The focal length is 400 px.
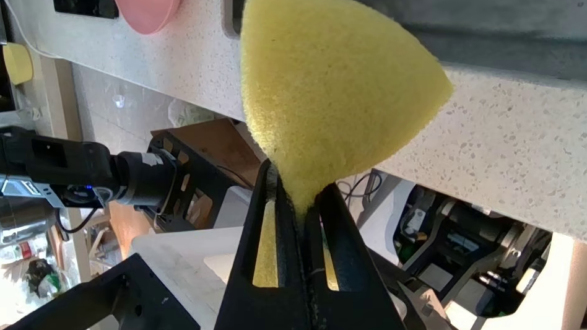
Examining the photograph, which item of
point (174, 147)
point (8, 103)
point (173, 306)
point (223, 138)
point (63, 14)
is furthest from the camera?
point (223, 138)

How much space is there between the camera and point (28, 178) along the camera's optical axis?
1.501ft

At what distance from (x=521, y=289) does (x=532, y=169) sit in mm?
817

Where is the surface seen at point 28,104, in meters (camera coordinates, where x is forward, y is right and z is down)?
(1.194, -0.840, -0.192)

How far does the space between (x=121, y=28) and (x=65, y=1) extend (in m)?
0.25

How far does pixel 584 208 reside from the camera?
0.28 meters

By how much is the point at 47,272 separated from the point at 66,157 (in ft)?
4.46

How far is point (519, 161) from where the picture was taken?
303 mm

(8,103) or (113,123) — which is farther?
(113,123)

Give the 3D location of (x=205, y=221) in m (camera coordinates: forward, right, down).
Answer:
(0.602, -0.136, 0.086)

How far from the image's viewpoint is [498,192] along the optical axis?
1.040 feet

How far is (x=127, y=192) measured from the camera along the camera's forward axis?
0.58 meters

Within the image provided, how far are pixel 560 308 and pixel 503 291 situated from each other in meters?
0.19

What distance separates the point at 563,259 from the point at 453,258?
212 millimetres

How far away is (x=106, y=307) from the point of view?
0.29 metres

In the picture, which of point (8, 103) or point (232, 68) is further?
point (8, 103)

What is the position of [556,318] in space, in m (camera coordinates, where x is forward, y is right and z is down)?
(0.895, 0.563, 0.332)

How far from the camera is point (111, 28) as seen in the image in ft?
2.29

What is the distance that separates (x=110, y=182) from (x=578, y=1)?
1.926ft

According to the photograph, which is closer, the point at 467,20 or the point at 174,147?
the point at 467,20

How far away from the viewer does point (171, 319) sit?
26.4 centimetres

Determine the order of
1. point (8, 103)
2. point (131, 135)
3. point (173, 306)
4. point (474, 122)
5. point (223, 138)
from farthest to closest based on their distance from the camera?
point (131, 135) > point (223, 138) > point (8, 103) > point (474, 122) > point (173, 306)

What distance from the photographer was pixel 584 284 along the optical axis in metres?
0.88
